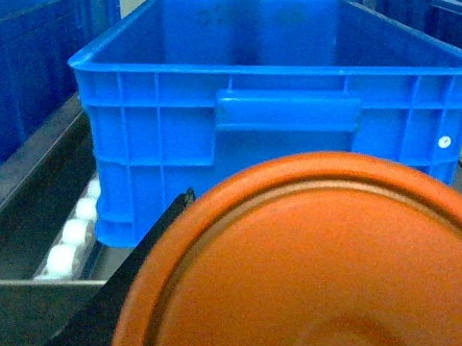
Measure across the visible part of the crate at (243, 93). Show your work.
Physical span ≈ 31.6 cm
Opposite edges: (90, 124), (459, 50)
Apparent span = √((459 - 90)² + (124 - 50)²) = 376 px
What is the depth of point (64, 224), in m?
0.401
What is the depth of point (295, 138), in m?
0.323
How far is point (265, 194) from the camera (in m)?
0.091
